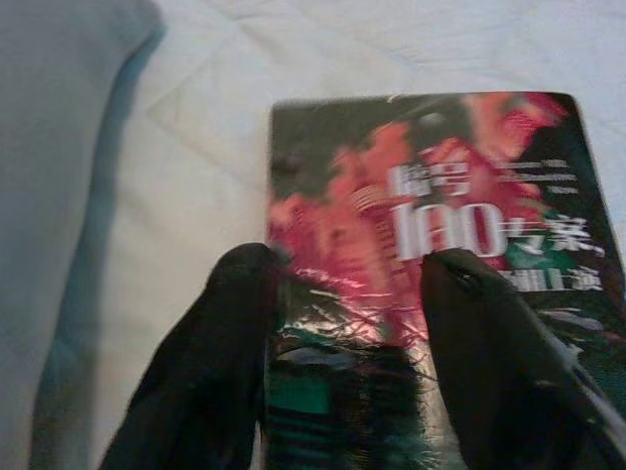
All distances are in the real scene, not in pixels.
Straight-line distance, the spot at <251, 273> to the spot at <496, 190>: 11.3 cm.
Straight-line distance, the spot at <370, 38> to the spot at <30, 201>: 19.1 cm.
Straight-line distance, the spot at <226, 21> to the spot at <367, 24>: 8.4 cm.
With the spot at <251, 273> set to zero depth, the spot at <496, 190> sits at 7.4 cm.
